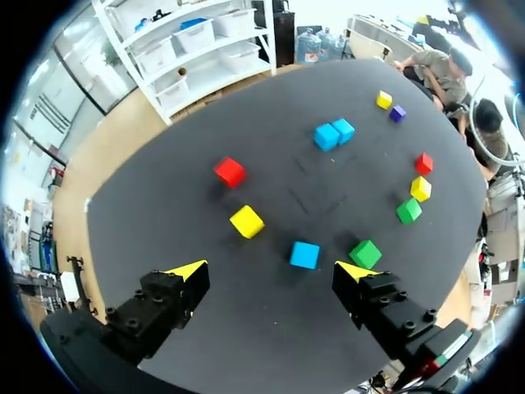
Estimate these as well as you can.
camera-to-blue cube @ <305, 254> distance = 204 mm
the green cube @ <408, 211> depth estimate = 208 mm
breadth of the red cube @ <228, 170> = 43 mm
